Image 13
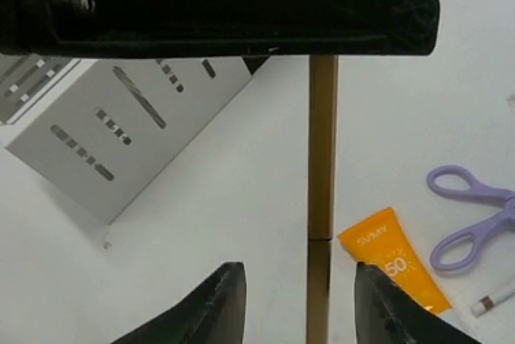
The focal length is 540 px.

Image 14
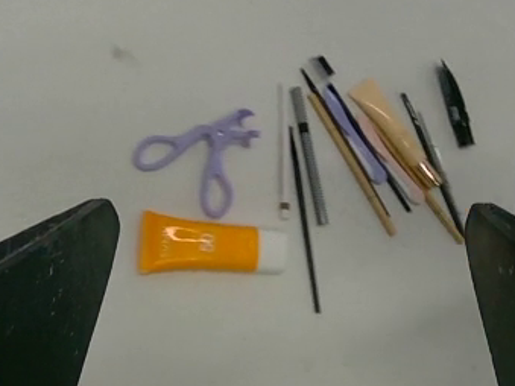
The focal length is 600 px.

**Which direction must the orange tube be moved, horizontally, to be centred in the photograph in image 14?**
right

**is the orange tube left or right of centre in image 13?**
right

